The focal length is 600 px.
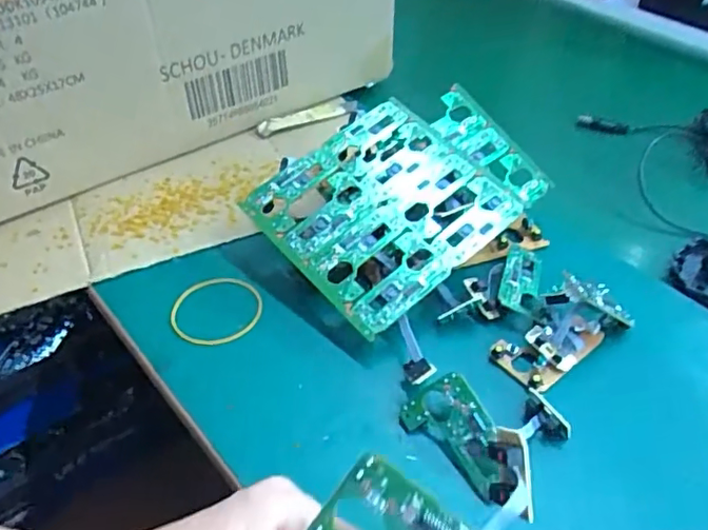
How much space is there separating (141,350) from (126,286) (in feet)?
0.199

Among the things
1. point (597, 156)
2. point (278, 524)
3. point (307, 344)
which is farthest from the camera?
point (597, 156)

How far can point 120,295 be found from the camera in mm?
402

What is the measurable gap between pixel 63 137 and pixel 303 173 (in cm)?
18.0

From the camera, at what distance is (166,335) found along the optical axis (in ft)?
1.238

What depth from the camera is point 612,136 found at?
573 mm

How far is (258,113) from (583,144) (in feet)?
1.026

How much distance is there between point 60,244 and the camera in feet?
1.419

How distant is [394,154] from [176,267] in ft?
0.565

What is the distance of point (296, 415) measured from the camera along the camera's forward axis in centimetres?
34.5

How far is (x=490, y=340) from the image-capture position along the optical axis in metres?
0.379

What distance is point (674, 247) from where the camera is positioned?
1.460ft

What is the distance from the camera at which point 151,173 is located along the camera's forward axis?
486 millimetres

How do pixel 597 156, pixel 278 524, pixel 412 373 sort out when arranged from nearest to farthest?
pixel 278 524
pixel 412 373
pixel 597 156

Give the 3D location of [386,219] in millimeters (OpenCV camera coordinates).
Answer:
(21, -30, 398)

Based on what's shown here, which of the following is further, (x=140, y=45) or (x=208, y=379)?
(x=140, y=45)

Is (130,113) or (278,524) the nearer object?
(278,524)

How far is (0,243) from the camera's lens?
1.407 ft

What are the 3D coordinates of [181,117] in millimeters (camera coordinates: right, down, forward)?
(-140, -120, 490)

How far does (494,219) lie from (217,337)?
0.193 metres

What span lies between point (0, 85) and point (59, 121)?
0.147 ft

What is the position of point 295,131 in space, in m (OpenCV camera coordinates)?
(-0.052, -0.119, 0.536)
